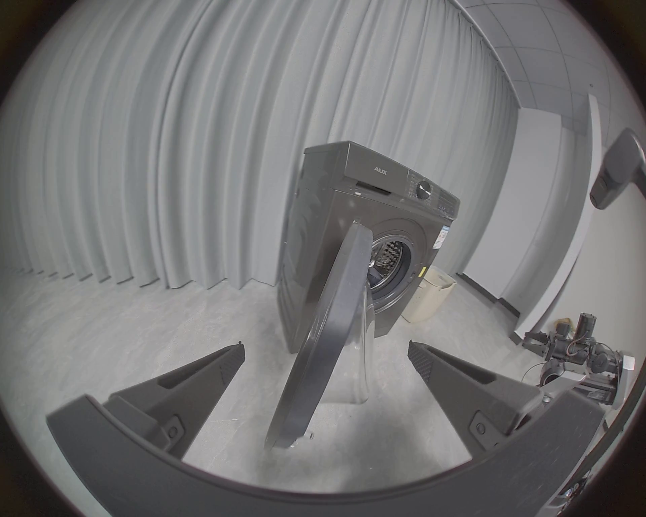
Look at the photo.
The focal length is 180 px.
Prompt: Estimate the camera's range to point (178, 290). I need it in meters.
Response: approx. 0.833 meters

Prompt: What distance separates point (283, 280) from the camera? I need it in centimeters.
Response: approx. 86.7 centimeters

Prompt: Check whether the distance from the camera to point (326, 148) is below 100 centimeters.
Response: yes

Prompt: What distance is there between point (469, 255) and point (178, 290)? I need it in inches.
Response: approx. 131.2 inches

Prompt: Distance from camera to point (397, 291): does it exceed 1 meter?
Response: no

